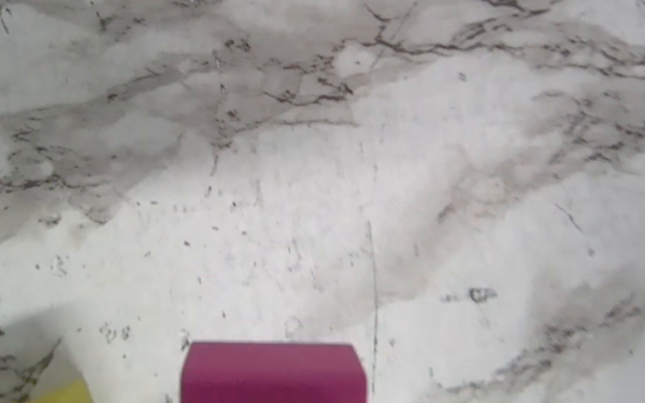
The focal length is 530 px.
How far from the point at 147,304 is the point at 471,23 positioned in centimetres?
13.8

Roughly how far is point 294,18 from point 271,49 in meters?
0.01

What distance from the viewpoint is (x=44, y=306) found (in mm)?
163

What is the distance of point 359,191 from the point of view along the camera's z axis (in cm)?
17.8

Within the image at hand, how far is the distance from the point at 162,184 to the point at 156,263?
24 mm

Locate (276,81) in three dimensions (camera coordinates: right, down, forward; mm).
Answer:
(-16, -37, 171)

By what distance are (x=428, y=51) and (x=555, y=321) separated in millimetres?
95

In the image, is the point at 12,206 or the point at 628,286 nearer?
the point at 12,206

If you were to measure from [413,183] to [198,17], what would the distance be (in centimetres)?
8.7

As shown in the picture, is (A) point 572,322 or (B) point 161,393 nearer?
(B) point 161,393

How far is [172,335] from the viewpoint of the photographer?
17.0 centimetres

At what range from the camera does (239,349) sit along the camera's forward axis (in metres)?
0.09

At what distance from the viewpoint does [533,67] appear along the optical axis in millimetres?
185

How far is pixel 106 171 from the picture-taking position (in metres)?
0.16

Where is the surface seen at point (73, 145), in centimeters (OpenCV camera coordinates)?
(-8.1, -1.7, 16.2)

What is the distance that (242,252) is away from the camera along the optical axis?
0.566 feet

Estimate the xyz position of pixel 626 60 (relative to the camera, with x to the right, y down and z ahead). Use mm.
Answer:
(100, -45, 190)

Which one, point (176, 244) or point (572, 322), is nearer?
point (176, 244)

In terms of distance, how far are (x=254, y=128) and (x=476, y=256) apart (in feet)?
0.28

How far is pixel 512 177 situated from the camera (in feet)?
0.61

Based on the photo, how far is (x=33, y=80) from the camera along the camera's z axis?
15.9 cm
